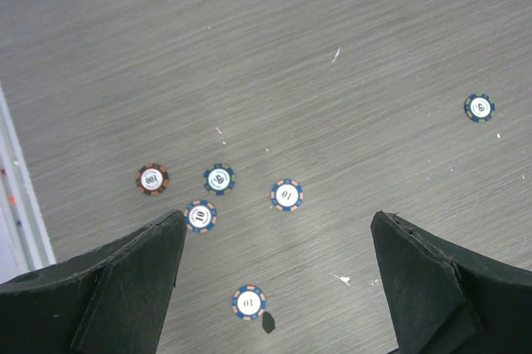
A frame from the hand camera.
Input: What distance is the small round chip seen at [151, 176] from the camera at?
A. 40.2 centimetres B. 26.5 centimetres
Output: A
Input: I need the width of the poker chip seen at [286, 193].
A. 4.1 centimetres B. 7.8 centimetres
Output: A
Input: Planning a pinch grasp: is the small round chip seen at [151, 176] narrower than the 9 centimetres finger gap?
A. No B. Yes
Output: B
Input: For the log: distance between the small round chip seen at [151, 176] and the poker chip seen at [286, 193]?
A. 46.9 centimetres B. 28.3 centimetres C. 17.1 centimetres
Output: C
